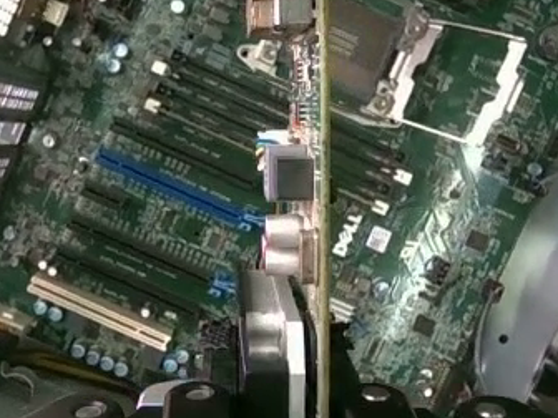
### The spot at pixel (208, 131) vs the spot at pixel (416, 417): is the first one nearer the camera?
No

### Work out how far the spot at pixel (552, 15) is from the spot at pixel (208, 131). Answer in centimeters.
Approx. 21.1 centimeters

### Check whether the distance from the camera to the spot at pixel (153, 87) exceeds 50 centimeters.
No

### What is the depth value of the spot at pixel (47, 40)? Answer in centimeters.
Approx. 35.1 centimeters

